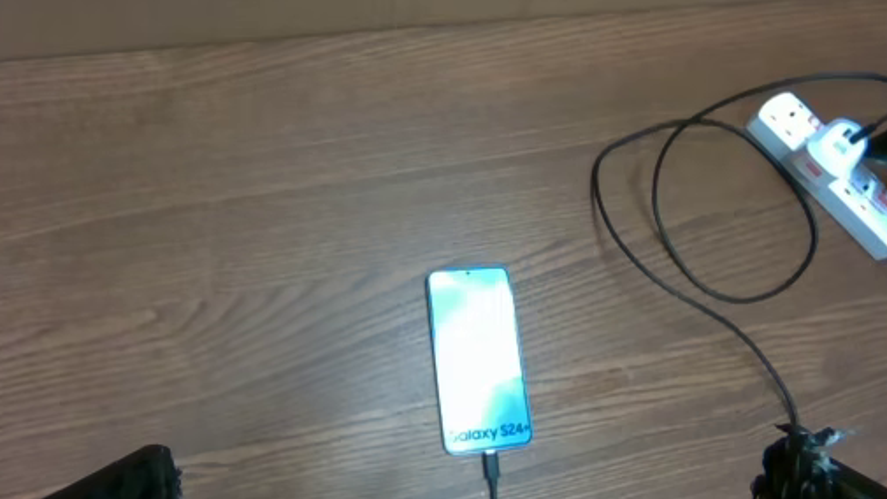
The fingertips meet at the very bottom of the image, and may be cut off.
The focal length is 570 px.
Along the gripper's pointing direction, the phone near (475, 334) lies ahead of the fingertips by 355 millimetres.
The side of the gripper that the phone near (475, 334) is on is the right.
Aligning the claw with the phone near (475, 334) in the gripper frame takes 17 millimetres to the right and 194 millimetres down.
